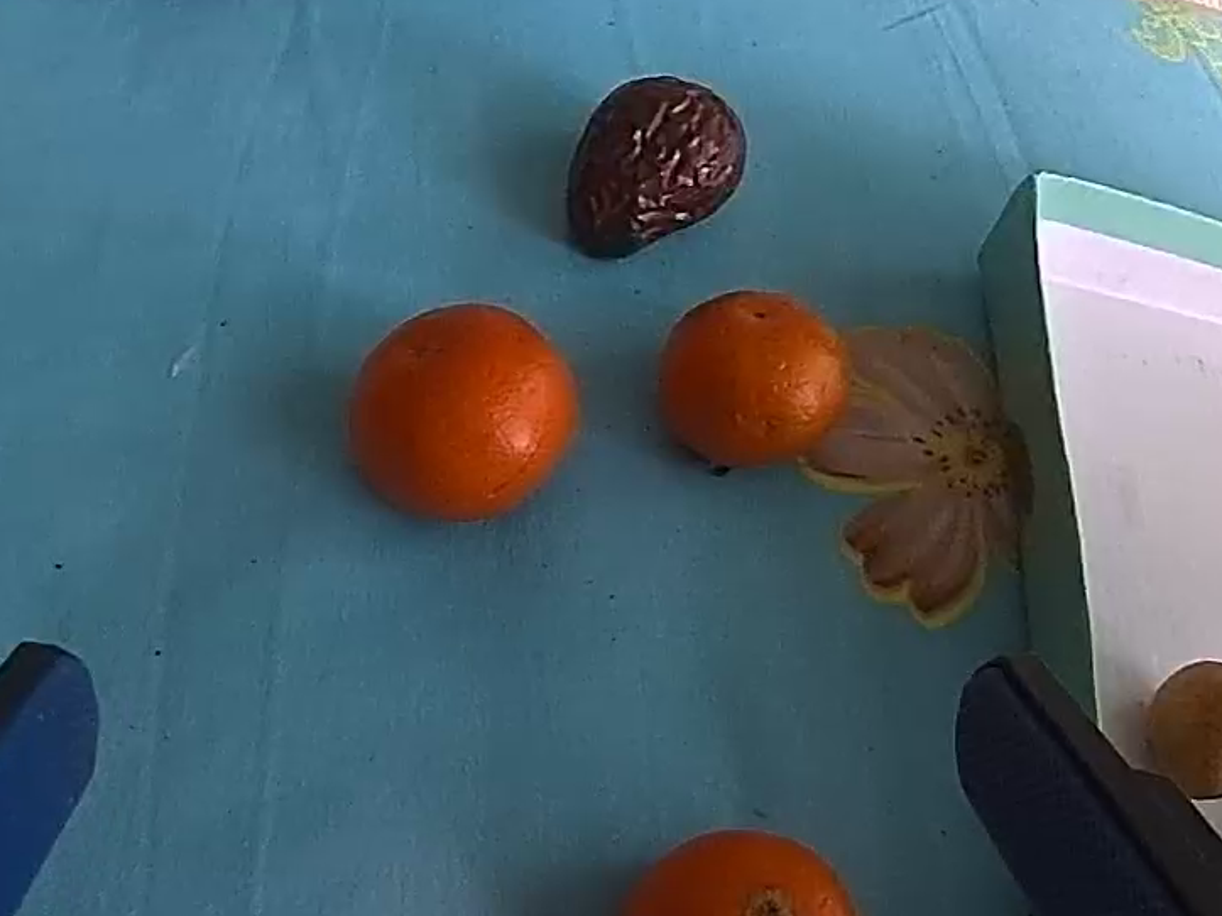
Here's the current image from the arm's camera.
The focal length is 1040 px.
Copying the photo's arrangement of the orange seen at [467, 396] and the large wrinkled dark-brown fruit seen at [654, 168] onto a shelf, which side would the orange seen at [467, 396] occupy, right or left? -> Left.
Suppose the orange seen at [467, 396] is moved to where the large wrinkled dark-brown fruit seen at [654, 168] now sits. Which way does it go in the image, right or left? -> Right.
